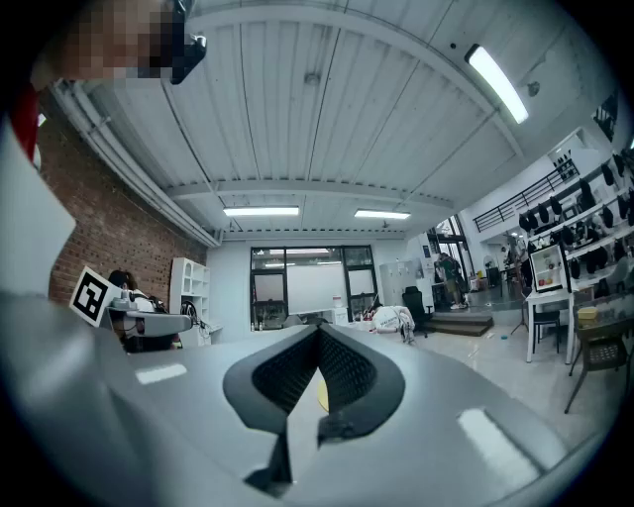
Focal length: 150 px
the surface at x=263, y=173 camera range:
1.85 m
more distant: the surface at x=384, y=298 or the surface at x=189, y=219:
The surface at x=384, y=298
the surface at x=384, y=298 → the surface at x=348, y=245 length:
1.79 m
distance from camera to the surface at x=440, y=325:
2.51 m
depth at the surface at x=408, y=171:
1.93 m
